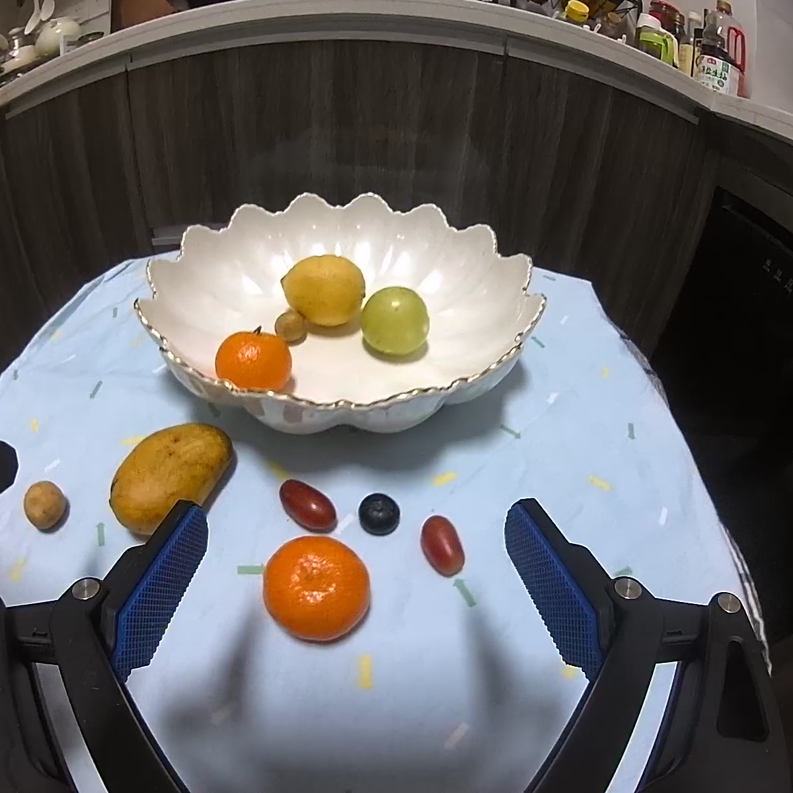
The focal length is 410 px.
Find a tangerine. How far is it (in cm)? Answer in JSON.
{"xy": [314, 582], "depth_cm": 14.6}
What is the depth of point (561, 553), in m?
0.079
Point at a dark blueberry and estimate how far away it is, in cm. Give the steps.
Position in the image: (380, 513)
Endpoints: (358, 514), (399, 514)
Size in pixels = 399 - 358 = 41 px
True size ≈ 2.1 cm
Distance = focal length * true size / size in pixels = 410 * 2.1 / 41 = 21.0 cm
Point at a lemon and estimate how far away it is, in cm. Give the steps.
Position in the image: (322, 287)
Endpoints: (297, 262), (356, 315)
Size in pixels = sqrt((356 - 297)^2 + (315 - 262)^2) = 79 px
True size ≈ 5.9 cm
Distance = focal length * true size / size in pixels = 410 * 5.9 / 79 = 30.6 cm
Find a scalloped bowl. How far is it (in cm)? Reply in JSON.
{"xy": [219, 290], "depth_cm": 32.6}
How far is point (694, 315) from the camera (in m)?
0.522
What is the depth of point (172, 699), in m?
0.126
